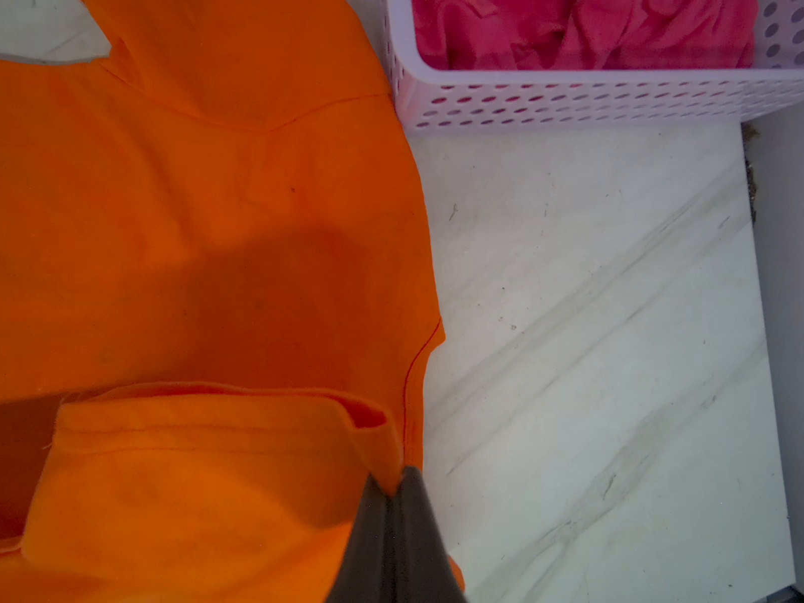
Relative to the gripper, where exactly is the hot pink t-shirt at 566,31: left/right, above/below, ahead/behind? No need to be exact.
Shift 109 millimeters to the right, 132 millimeters up and 200 millimeters forward.
Relative to the gripper, where exactly is the lilac perforated basket at 566,99: left/right, above/below, ahead/behind? No need to be exact.
Shift 102 millimeters to the right, 95 millimeters up and 166 millimeters forward.
